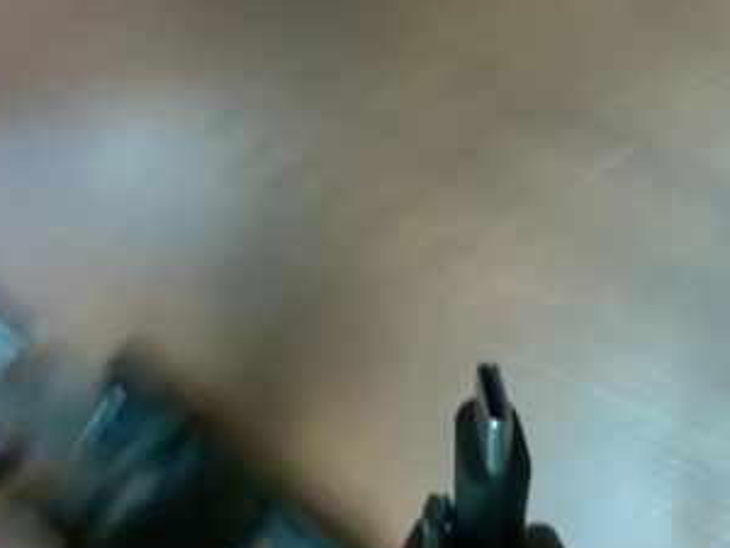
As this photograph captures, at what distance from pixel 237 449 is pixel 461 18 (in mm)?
318

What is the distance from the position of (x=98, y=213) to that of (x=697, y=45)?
42.4cm

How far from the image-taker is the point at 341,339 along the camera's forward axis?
0.459m

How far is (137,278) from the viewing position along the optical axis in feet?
1.869

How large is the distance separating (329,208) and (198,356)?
6.43 inches

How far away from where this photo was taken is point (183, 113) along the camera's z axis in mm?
504

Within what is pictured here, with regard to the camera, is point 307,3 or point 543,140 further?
point 307,3

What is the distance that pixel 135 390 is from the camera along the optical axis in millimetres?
587

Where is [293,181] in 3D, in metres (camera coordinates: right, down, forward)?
(-0.038, -0.052, 0.457)

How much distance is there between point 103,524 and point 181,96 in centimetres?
25.4

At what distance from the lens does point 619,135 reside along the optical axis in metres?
0.327

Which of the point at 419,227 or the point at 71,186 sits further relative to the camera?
the point at 71,186

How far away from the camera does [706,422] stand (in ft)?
1.071

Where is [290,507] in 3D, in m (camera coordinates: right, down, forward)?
(-0.043, 0.144, 0.503)

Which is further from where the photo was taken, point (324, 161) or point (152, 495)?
point (152, 495)

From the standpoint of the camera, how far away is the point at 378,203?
0.421m

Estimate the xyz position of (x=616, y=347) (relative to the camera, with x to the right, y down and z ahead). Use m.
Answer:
(0.115, 0.033, 0.347)

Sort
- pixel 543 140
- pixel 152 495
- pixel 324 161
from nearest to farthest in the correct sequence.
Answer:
pixel 543 140, pixel 324 161, pixel 152 495

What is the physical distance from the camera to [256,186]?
1.564 ft

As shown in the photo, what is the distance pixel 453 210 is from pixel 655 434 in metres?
0.144

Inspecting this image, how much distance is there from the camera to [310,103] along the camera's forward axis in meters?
0.437

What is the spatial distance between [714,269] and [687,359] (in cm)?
4.3

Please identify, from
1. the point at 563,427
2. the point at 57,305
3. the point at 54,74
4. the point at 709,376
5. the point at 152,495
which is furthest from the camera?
the point at 57,305
